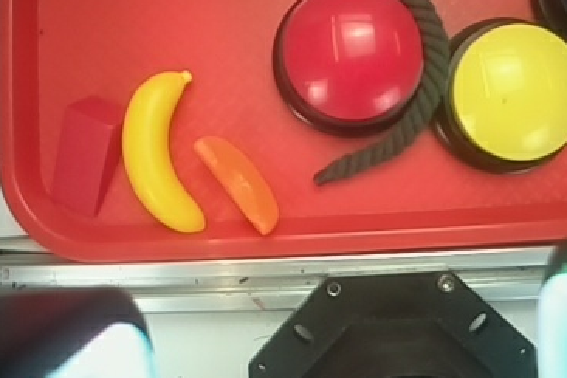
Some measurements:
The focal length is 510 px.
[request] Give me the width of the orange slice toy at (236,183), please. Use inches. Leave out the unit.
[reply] 0.8
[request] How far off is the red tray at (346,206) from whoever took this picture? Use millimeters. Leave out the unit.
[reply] 290
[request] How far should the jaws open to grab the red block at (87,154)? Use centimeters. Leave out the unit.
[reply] 3.4
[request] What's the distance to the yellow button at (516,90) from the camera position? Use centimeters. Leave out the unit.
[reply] 26.6
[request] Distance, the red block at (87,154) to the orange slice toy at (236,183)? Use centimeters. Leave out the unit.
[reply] 8.4
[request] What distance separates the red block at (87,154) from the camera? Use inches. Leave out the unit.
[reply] 10.7
